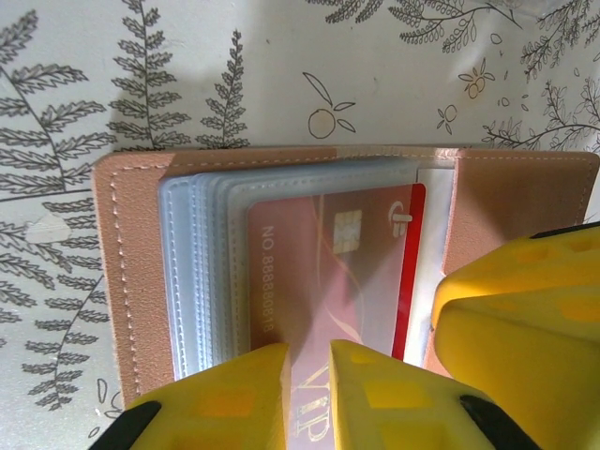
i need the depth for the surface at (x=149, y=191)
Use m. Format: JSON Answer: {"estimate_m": 0.076}
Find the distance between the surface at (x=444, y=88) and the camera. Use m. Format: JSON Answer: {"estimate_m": 0.118}
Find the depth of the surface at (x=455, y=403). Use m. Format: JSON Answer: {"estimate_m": 0.060}
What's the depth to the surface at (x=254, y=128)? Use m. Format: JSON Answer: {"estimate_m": 0.089}
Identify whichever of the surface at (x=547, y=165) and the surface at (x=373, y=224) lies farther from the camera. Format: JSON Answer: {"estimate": "surface at (x=547, y=165)"}
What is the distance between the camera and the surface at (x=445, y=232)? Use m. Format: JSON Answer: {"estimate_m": 0.121}
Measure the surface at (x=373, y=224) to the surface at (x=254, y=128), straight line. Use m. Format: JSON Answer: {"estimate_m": 0.040}
